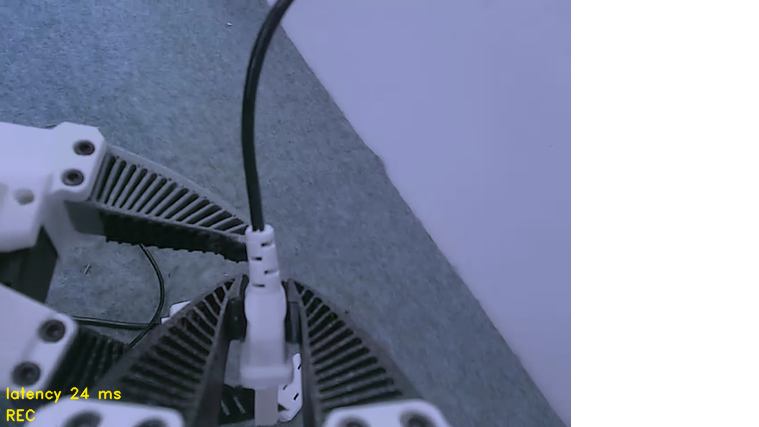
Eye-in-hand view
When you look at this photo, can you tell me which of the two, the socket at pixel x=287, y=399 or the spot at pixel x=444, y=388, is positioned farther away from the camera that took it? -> The spot at pixel x=444, y=388, it's more distant.
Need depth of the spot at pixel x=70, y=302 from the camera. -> About 0.322 metres from the camera.
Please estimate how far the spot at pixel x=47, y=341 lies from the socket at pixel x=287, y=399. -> Around 0.264 metres.
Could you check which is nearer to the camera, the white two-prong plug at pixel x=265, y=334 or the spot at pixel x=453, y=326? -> The white two-prong plug at pixel x=265, y=334.
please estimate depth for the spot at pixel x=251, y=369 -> Depth: 0.112 metres.
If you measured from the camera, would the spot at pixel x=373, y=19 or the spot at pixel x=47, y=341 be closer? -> The spot at pixel x=47, y=341, it seems.
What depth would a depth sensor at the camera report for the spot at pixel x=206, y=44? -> Around 0.583 metres.
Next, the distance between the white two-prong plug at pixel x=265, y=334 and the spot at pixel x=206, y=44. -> Somewhere around 0.560 metres.
